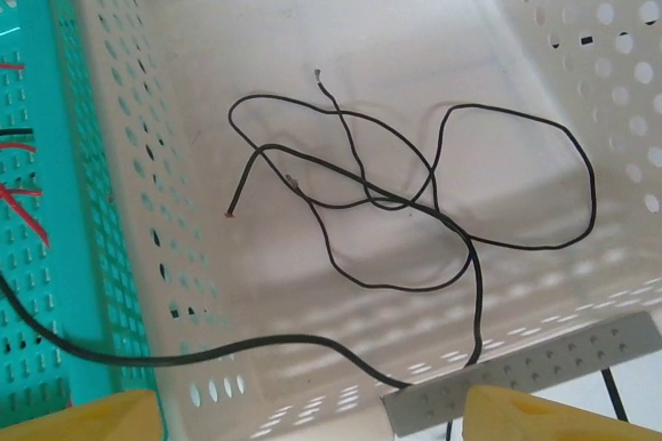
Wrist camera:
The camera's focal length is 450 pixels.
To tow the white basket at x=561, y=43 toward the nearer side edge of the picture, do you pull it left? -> no
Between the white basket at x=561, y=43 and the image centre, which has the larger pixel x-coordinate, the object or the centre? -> the object
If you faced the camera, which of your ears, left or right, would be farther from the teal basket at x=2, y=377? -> left
